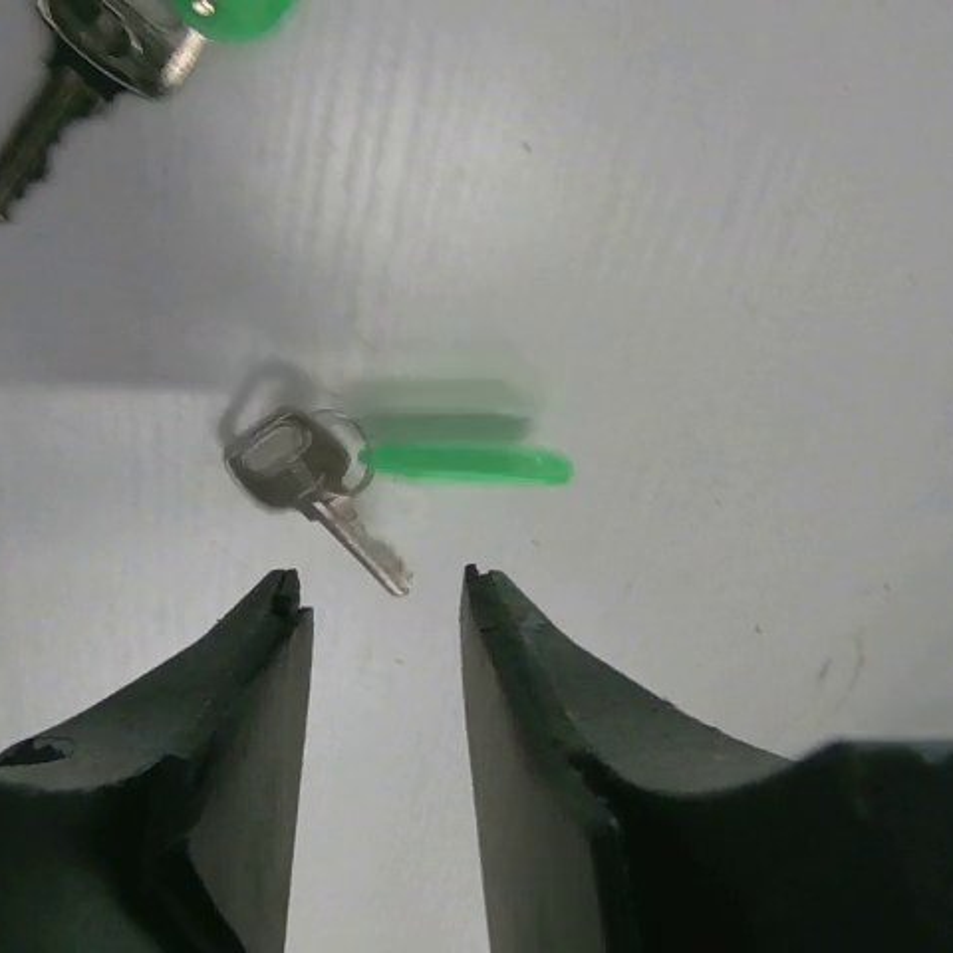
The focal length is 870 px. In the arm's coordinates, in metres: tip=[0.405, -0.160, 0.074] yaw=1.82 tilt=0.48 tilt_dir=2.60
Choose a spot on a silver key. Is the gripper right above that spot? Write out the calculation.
Silver key: pixel (288, 457)
Where the gripper would land: (316, 456)
Gap right in the picture ~ -0.006 m
Gap up in the picture ~ 0.001 m
Picture right, in the arm's axes = (cos(yaw), sin(yaw)) = (cos(1.82), sin(1.82)) = (-0.247, 0.969)
Picture up, in the arm's axes = (-sin(yaw), cos(yaw)) = (-0.969, -0.247)
Move = gap right * picture right + gap up * picture up = -0.006 * (-0.247, 0.969) + 0.001 * (-0.969, -0.247) = (0.001, -0.006) m
Target = tip + move = (0.405, -0.160) + (0.001, -0.006) = (0.406, -0.166) m
Length of the move = sqrt(0.001**2 + (-0.006)**2) = 0.006 m
Lined up (within 0.02 m)? 0.006 < 0.02, so yes
